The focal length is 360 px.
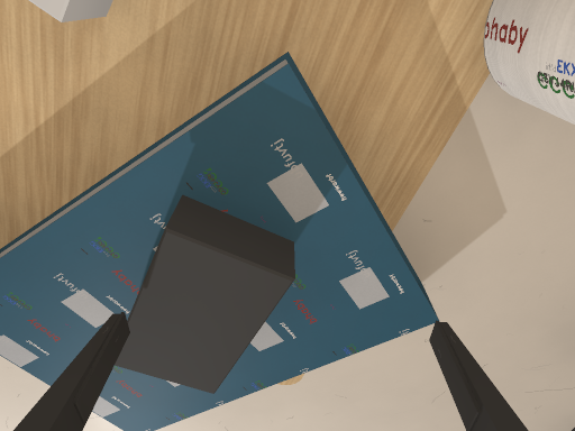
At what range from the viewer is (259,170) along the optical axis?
0.395 ft

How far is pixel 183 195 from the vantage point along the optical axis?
12.4cm

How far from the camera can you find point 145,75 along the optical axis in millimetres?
128

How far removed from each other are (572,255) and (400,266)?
0.097m

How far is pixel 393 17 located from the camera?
0.119 m

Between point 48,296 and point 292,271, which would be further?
point 48,296

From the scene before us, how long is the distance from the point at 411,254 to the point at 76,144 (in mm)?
153

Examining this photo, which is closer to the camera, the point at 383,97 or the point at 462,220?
the point at 383,97

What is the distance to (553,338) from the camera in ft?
0.670

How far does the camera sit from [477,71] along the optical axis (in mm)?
128

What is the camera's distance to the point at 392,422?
250 mm

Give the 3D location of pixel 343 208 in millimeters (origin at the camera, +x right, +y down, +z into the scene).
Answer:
(20, -3, 128)

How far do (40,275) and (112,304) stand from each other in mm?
30

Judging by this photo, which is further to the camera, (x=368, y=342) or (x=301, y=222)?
(x=368, y=342)

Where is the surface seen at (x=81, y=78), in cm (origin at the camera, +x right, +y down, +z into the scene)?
(-7.4, -4.9, 12.9)

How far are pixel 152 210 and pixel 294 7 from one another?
0.084 m

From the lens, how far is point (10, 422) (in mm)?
249
